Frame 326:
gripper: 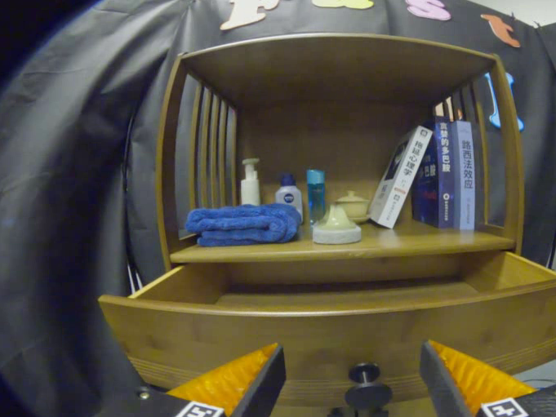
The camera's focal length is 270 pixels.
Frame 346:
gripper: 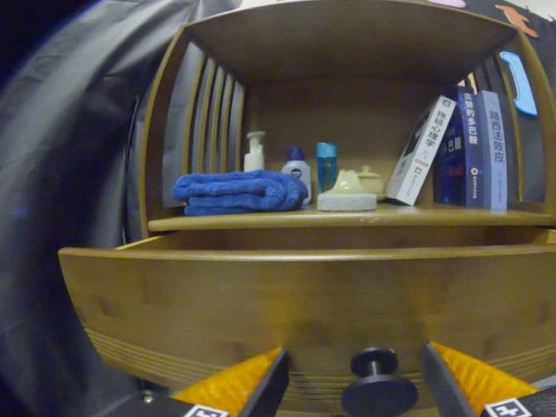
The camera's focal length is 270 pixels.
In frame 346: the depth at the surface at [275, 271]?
The depth is 0.137m.

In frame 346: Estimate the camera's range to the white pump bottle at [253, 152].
0.578m or so.

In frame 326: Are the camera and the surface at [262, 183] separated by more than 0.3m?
yes

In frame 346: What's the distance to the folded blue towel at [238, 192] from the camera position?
The folded blue towel at [238, 192] sits about 0.346m away.

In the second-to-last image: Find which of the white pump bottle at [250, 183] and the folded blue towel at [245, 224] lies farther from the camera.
The white pump bottle is further away.

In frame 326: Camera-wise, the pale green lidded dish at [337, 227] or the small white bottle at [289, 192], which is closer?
The pale green lidded dish is closer to the camera.

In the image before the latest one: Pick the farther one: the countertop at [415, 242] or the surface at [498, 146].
Probably the surface at [498, 146].

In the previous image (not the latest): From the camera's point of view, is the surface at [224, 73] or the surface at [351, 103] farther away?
The surface at [351, 103] is more distant.

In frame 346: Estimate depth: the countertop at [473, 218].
Roughly 0.231m.

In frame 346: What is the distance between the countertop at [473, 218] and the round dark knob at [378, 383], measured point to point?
About 0.232m.

